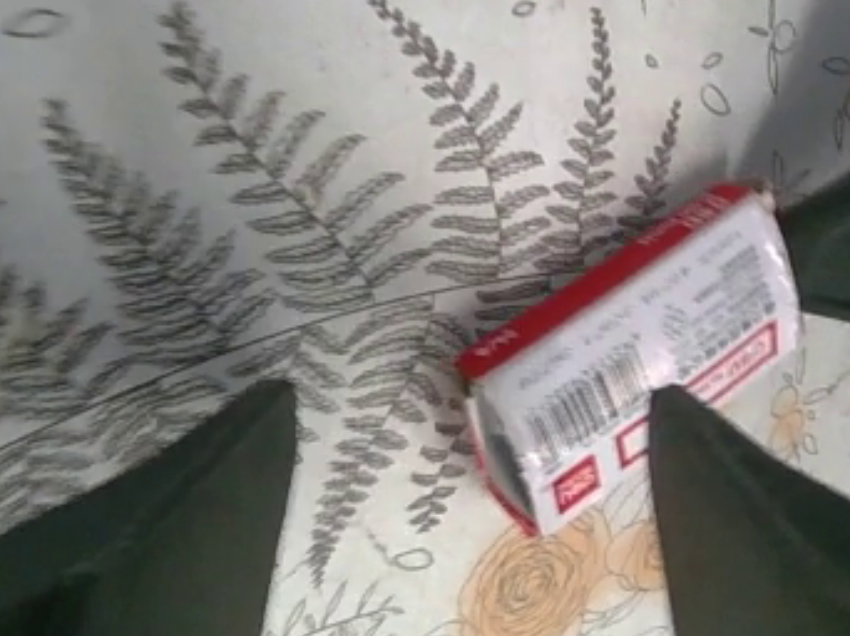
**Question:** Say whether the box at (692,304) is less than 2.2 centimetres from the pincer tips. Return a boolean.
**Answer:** false

